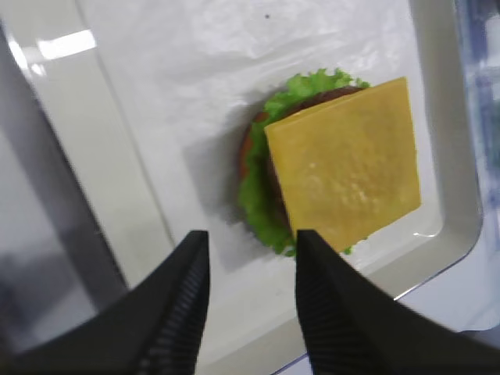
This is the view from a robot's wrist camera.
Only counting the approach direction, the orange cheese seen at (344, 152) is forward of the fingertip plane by 0.087 m.
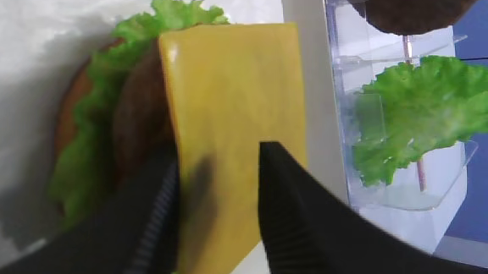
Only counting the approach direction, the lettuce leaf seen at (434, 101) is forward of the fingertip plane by 0.159 m.
